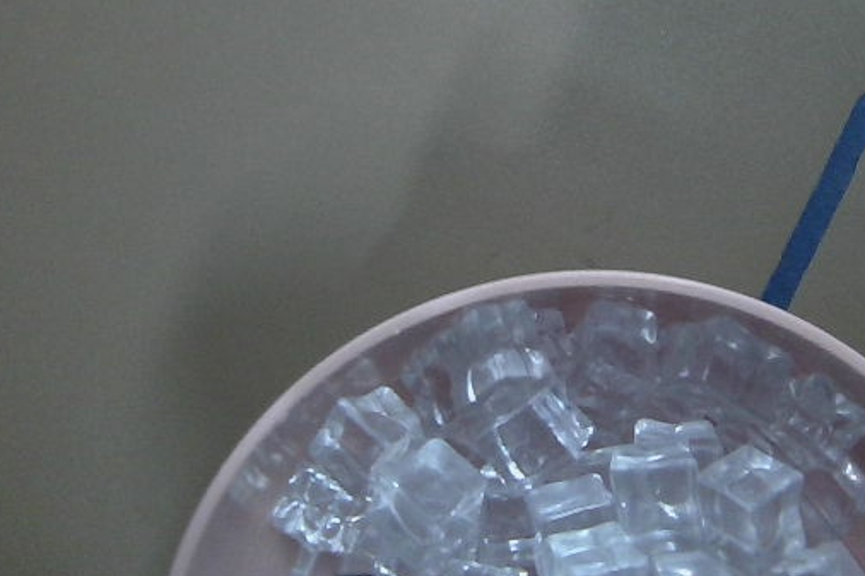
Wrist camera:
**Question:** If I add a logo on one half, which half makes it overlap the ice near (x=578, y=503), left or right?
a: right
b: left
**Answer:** a: right

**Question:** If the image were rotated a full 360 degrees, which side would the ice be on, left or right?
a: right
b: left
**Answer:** a: right

